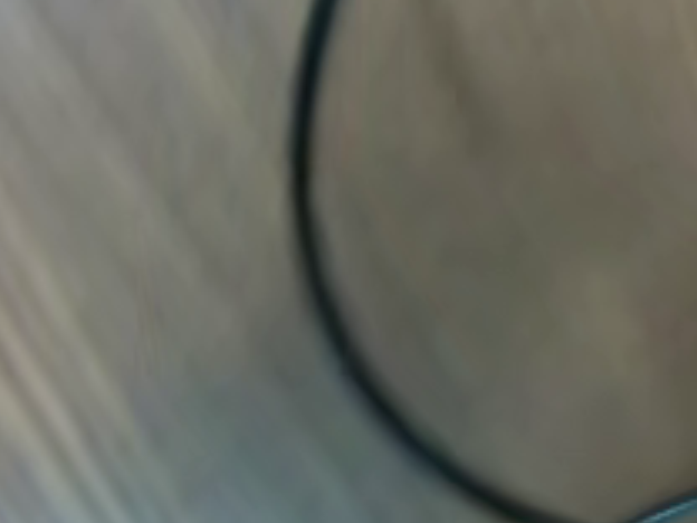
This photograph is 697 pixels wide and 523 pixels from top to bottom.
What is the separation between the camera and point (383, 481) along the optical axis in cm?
22.4

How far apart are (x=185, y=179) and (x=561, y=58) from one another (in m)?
0.068

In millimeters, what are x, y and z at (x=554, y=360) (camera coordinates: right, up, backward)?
(41, -19, -212)

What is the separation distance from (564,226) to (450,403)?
43mm

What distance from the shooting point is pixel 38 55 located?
0.621 ft

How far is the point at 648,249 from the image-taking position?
201 mm

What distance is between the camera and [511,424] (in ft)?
0.717

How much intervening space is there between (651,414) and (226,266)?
9.0 centimetres

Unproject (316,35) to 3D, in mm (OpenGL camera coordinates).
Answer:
(-4, 37, -186)

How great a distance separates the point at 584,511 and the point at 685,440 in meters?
0.027

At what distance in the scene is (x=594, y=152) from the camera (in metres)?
0.194

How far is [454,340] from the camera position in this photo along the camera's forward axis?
21.0 cm

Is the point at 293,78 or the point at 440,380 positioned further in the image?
the point at 440,380

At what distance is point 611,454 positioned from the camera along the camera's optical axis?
22.1 centimetres

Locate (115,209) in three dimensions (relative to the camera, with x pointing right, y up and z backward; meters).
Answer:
(-0.039, 0.009, -0.200)

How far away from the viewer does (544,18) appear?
184mm

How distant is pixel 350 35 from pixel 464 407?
7.6 cm

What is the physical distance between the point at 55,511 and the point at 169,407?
0.111ft

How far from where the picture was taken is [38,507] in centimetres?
22.8
